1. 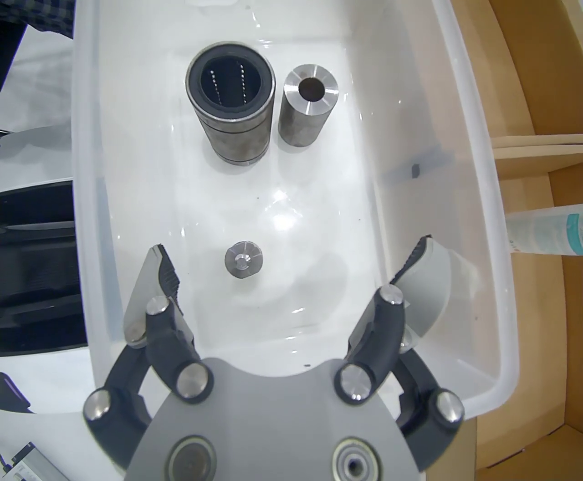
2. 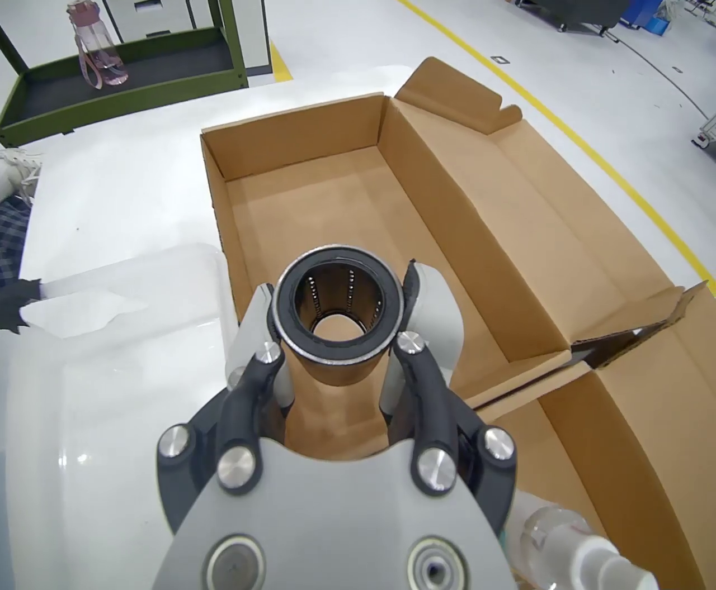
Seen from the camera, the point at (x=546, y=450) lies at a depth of 21 cm.
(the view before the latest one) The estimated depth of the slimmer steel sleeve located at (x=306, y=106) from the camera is 15 cm.
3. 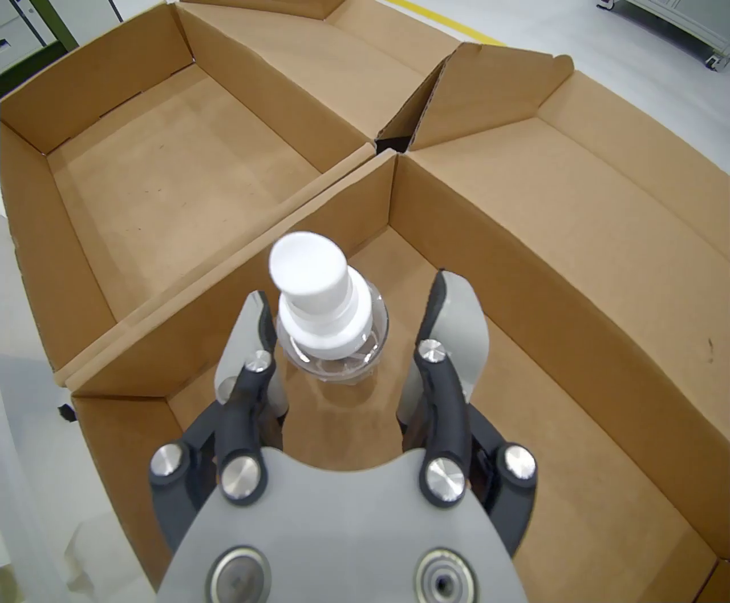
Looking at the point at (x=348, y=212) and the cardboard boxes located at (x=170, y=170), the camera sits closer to the point at (x=348, y=212).
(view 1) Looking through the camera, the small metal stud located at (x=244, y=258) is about 14 cm away.
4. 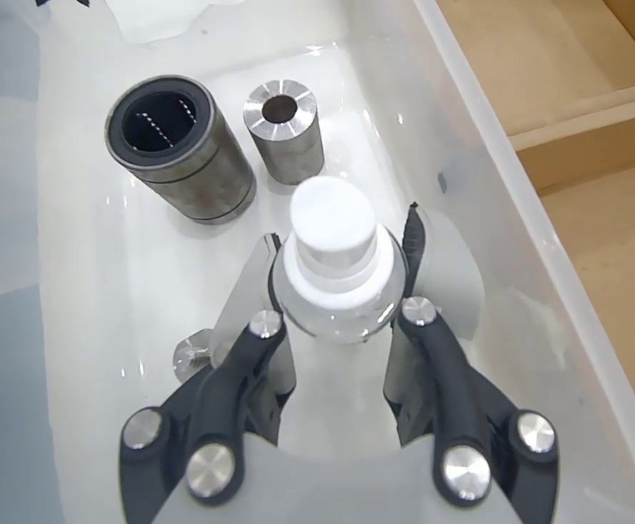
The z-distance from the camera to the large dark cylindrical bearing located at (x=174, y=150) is 15 cm.
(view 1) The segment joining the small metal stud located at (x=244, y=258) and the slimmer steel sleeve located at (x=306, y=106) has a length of 11 cm.
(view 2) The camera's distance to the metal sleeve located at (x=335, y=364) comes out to 9 cm.
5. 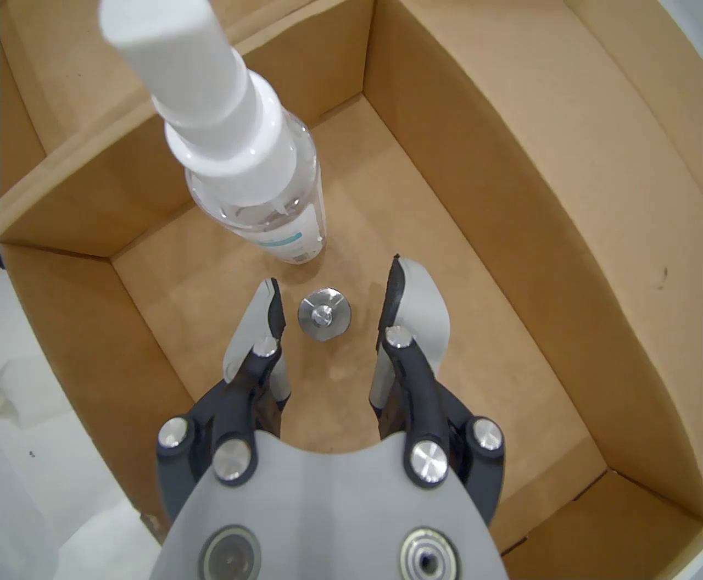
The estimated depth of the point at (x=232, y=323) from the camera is 17 cm.
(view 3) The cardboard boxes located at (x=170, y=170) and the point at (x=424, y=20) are 198 cm apart.
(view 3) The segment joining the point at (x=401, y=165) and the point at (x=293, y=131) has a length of 12 cm.
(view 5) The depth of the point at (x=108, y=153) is 11 cm.
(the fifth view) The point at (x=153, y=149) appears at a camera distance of 12 cm.
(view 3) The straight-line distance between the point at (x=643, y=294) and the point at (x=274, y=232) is 20 cm.
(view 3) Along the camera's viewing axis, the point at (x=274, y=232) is 14 cm out.
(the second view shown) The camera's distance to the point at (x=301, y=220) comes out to 30 cm.
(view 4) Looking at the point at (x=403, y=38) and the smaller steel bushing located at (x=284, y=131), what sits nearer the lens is the point at (x=403, y=38).
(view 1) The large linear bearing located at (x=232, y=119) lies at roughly 12 cm from the camera.
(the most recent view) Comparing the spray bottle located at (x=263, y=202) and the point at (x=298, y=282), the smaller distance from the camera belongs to the spray bottle located at (x=263, y=202).
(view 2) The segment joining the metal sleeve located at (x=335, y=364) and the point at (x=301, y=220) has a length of 23 cm.
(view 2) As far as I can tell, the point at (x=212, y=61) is 80 cm from the camera.
